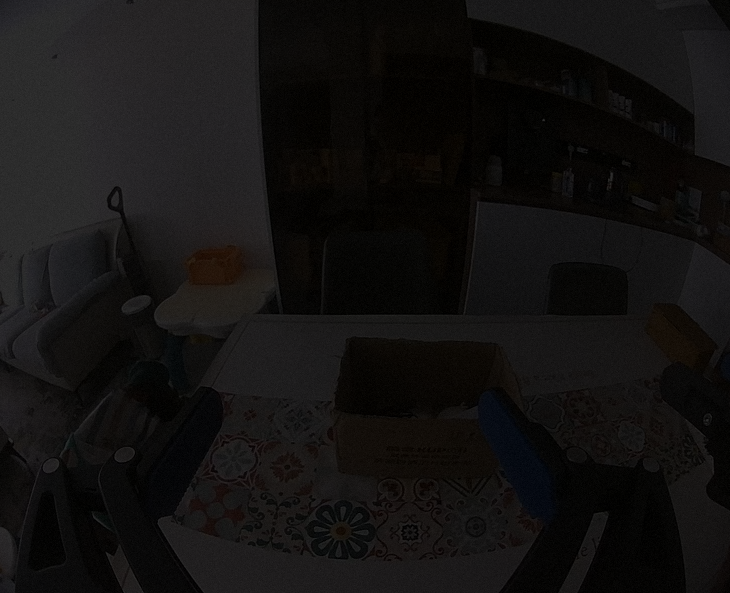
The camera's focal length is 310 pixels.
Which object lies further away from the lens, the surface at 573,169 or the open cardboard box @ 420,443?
the surface at 573,169
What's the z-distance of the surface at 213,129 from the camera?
around 1358 mm
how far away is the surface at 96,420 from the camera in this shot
around 356 mm
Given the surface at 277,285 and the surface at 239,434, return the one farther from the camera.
the surface at 277,285
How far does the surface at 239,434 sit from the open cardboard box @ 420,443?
around 310 mm
